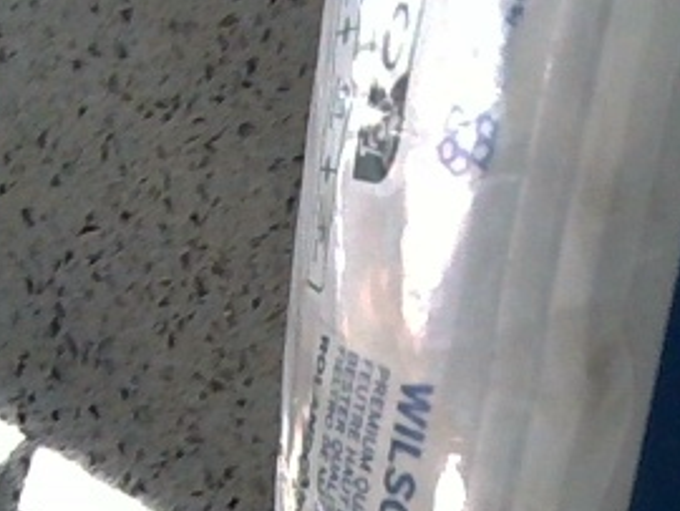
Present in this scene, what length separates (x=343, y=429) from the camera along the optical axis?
2.84 inches

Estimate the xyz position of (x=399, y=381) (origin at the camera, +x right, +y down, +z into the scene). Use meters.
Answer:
(0.004, 0.009, 0.068)

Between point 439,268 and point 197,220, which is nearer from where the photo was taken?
point 439,268

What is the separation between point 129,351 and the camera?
0.162 metres

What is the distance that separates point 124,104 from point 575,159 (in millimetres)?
113

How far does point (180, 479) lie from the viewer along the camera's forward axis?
15.8 centimetres

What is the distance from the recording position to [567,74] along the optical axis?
63mm

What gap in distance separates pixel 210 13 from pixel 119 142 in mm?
25

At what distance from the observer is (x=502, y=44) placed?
0.065 m

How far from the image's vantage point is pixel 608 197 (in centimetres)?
6.2

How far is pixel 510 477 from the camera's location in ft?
0.208

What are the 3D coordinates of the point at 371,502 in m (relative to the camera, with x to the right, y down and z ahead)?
(0.002, 0.017, 0.070)

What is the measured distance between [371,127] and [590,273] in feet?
0.065

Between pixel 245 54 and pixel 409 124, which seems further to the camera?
pixel 245 54

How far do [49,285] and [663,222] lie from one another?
127 millimetres

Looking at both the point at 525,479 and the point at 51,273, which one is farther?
the point at 51,273

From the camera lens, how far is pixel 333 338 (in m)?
0.074

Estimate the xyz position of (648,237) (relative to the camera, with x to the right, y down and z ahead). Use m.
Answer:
(0.019, -0.001, 0.061)

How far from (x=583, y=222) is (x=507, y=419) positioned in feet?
0.044

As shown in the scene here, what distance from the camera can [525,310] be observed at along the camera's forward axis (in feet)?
0.208
